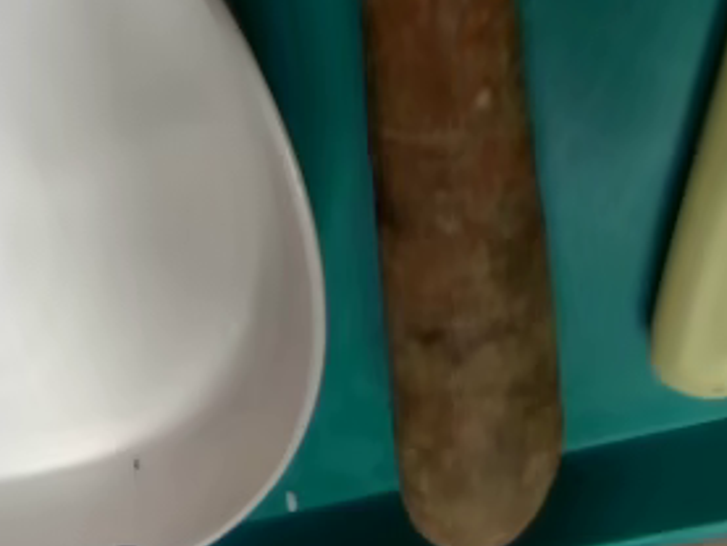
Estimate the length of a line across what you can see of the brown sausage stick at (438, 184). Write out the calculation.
Actual size ≈ 1.9 cm
Opposite edges: (377, 190), (534, 176)
Size in pixels = √((534 - 377)² + (190 - 176)²) = 158 px
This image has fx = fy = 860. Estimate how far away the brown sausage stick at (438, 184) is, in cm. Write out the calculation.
Depth = focal length · actual size / size in pixels = 860 · 1.9 / 158 = 10.3 cm
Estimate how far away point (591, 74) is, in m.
0.110
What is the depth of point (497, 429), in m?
0.119
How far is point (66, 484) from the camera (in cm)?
16.3
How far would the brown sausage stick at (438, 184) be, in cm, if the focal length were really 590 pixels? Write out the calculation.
Depth = focal length · actual size / size in pixels = 590 · 1.9 / 158 = 7.1 cm
